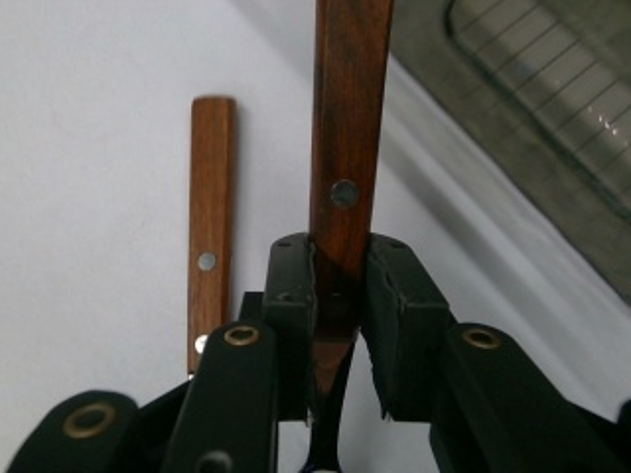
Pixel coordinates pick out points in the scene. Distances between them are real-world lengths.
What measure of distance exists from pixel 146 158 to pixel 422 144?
103mm

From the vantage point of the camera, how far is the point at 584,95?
6.37 inches

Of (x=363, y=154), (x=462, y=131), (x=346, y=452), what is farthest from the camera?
(x=462, y=131)

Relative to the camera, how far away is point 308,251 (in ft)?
0.299

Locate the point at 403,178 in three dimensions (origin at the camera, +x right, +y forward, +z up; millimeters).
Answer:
(31, 156, 21)

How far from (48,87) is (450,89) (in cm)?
15.4

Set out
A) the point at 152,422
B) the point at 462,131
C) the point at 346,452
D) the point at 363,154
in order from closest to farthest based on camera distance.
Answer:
the point at 152,422 < the point at 363,154 < the point at 346,452 < the point at 462,131

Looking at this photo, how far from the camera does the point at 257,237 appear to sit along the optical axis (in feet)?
0.499

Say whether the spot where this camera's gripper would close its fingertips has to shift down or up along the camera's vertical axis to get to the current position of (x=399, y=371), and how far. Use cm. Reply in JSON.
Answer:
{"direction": "down", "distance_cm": 1.7}

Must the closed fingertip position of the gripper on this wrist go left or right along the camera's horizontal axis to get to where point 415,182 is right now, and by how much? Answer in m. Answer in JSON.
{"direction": "right", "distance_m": 0.033}

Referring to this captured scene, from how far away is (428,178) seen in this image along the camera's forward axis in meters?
0.156

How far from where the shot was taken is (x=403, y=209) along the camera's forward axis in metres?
0.154

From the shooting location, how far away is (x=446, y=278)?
149 mm

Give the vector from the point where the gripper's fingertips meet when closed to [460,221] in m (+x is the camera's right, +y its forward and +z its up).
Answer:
(0.048, 0.041, 0.012)

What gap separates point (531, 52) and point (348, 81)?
122 mm

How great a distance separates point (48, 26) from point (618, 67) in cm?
22.4

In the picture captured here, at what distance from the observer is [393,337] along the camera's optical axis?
0.075 meters

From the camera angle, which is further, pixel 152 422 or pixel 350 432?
pixel 350 432

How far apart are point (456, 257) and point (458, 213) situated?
0.61 inches

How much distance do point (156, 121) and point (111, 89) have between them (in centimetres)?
2.4

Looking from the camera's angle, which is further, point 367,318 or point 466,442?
point 367,318

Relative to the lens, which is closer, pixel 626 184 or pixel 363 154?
pixel 363 154

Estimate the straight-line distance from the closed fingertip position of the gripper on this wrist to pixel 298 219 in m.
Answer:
0.043

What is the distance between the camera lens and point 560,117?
161mm

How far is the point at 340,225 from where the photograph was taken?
0.290 feet

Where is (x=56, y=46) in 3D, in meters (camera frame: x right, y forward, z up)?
(-0.106, 0.168, 0.078)

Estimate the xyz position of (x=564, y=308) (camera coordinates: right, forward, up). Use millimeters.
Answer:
(83, 147, -24)
